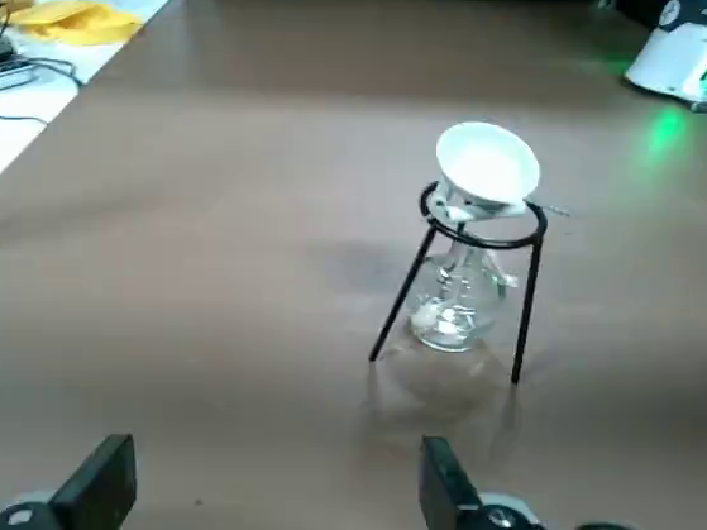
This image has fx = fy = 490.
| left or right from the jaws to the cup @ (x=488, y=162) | Right. |
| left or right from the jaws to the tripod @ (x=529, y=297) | Right. |
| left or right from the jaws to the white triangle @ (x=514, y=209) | Right. |
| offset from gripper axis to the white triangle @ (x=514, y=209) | Right by 13.1 cm, up by 7.7 cm. |
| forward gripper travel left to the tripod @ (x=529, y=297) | 19.3 cm. |
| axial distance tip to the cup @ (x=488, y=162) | 16.7 cm. |
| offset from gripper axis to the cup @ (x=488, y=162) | Right by 11.9 cm, up by 10.7 cm. |
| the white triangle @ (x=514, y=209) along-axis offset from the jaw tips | 15.4 cm. |
